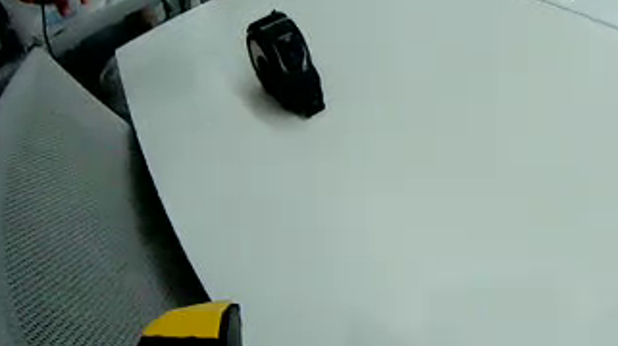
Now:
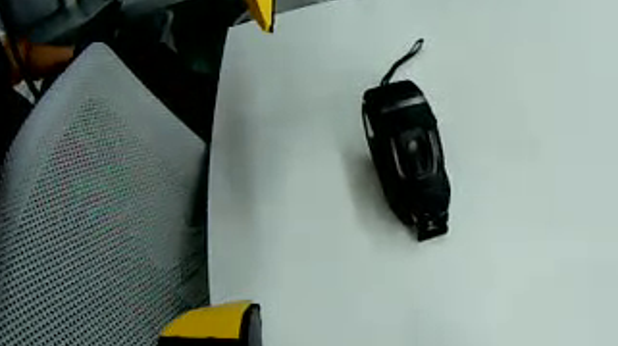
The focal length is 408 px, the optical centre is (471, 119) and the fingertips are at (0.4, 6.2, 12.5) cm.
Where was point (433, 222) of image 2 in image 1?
[313, 101]
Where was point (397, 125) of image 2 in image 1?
[274, 35]
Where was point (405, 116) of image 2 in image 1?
[278, 28]
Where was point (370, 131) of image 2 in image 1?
[257, 52]
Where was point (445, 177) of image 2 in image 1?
[314, 69]
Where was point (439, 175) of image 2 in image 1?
[310, 68]
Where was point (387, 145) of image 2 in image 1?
[271, 49]
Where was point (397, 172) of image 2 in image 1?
[281, 69]
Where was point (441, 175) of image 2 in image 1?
[311, 67]
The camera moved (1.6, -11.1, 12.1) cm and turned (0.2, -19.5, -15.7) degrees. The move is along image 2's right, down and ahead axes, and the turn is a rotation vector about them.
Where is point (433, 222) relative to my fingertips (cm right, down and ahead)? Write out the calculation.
Same point in image 1: (313, 101)
Lens distortion: small
With the camera's turn undone = (313, 101) rotated by (-0.2, 19.5, 15.7) degrees = (467, 82)
Disparity in y = 82 − 222 = -140 px
Pixels from centre = 82 − 119 = -37 px
Depth = (focal length × move down − pixels from centre × move ahead) ÷ disparity = (408 × (-11.1) − (-37) × 12.1) ÷ (-140) = (-4528.8 − (-447.7)) ÷ (-140) = -4081.1 ÷ (-140) = 29.2 cm
Right of the camera ≈ -2.8 cm
Down from the camera ≈ 7.6 cm
From the fingertips = (right, down, depth) − fingertips = (-2.8, 7.6, 29.2) − (0.4, 6.2, 12.5) = (-3.2, 1.4, 16.7) cm
If I closed now, would that point be between the fingertips? no
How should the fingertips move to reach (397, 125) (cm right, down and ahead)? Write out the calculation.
Same point in image 1: (274, 35)
Lens distortion: too large to triangulate
Depth by eye ≈ 26.5 cm
Right of the camera = (x − centre x) × depth ÷ focal length = (397 − 471) × 26.5 ÷ 408 = -4.8 cm
Down from the camera = (y − centre y) × depth ÷ focal length = (125 − 119) × 26.5 ÷ 408 = 0.4 cm
From the fingertips = (right, down, depth) − fingertips = (-4.8, 0.4, 26.5) − (0.4, 6.2, 12.5) = (-5.2, -5.8, 14.0) cm
If I closed now, would that point be between the fingertips? no
